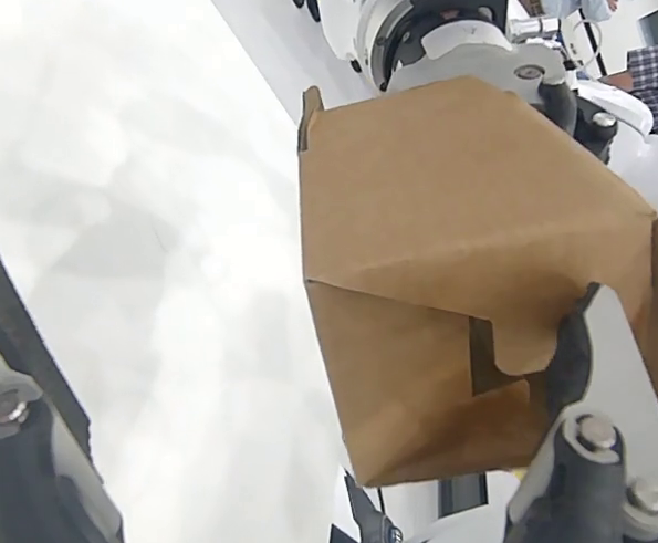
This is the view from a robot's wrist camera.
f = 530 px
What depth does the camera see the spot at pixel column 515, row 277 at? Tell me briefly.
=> 12.0 cm or so.
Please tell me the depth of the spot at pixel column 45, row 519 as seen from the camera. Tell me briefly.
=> I'd say 6.2 cm.
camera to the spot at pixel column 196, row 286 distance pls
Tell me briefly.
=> I'd say 45.3 cm.
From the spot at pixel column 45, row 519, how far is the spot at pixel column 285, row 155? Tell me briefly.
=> Around 64.1 cm, point to point.
